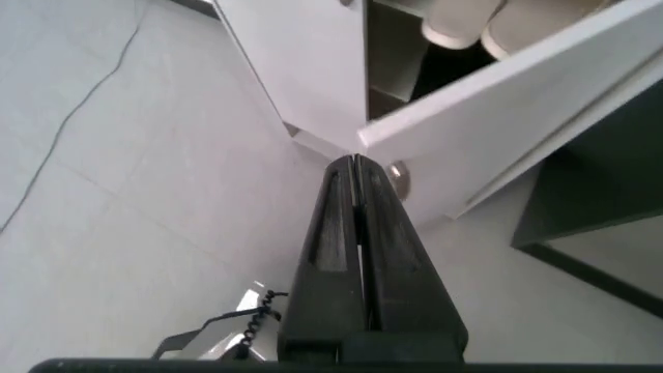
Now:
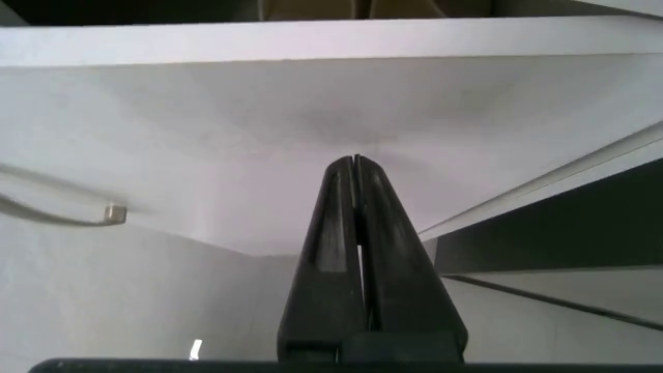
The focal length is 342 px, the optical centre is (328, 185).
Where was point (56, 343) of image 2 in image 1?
[190, 220]
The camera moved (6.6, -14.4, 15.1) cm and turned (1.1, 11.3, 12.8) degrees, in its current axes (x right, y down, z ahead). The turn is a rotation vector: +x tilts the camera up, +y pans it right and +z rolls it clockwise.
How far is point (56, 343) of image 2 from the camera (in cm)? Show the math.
Match in image 1: (190, 220)
Lens distortion: small
Corrected for the turn = (190, 220) rotated by (-1.1, -11.3, -12.8) degrees = (117, 272)
Disparity in y = 272 − 343 = -71 px
Pixels from centre = 272 − 185 = 87 px
Depth = (focal length × move down − pixels from centre × move ahead) / disparity = (342 × (-14.4) − 87 × 15.1) / (-71) = (-4924.8 − 1313.7) / (-71) = -6238.5 / (-71) = 87.9 cm
